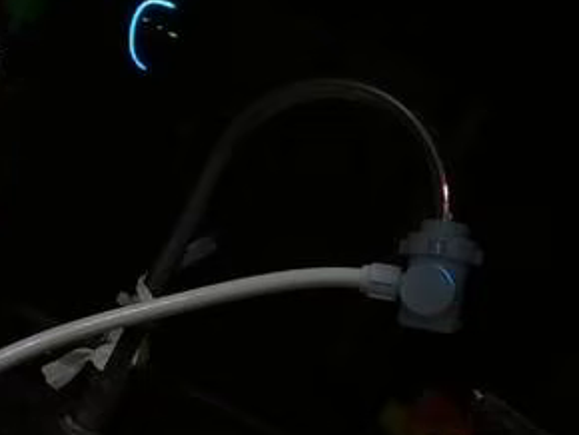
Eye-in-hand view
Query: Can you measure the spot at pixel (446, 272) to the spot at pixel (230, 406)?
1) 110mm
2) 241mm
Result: 2
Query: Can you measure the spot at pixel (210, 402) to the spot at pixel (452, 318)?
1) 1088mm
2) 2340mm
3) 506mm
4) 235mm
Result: 4
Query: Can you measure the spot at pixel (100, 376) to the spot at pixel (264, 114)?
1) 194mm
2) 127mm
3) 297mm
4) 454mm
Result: 1
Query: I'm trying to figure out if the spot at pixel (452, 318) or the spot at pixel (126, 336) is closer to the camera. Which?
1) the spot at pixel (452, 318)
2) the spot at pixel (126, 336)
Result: 1
